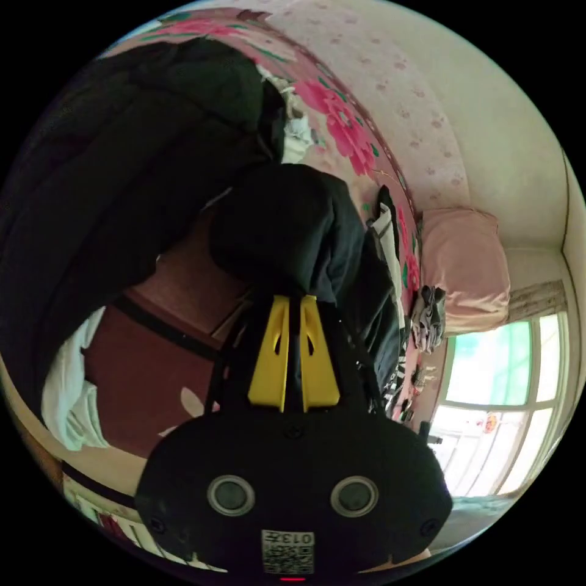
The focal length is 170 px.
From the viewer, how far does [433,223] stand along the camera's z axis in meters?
1.20

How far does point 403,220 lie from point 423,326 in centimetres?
65.7

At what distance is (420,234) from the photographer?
126.5 centimetres

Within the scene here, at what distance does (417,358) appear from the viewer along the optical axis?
3.615ft

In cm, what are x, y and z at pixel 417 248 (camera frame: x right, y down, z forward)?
(98.5, -40.1, 115.0)

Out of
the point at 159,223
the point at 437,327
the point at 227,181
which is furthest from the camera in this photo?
the point at 437,327

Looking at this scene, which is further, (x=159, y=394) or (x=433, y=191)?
(x=433, y=191)

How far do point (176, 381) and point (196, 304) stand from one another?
0.09 metres

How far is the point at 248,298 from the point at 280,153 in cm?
22.8

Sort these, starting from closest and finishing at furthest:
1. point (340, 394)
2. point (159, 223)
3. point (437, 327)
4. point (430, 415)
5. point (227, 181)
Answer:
point (340, 394) → point (159, 223) → point (227, 181) → point (437, 327) → point (430, 415)

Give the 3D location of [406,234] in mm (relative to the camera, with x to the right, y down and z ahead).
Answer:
(684, -398, 893)

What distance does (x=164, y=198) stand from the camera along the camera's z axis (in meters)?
0.11

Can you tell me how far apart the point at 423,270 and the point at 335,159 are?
3.947ft

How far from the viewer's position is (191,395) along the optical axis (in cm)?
15.1

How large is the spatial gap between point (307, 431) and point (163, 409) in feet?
0.59

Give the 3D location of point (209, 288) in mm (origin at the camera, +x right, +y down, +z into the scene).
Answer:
(-96, -11, 177)

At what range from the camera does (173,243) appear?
0.477 ft

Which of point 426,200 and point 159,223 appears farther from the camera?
point 426,200

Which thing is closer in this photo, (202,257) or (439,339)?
(202,257)

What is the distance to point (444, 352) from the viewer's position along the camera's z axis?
123.9 centimetres

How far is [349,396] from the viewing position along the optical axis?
0.06 metres

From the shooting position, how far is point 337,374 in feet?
0.23
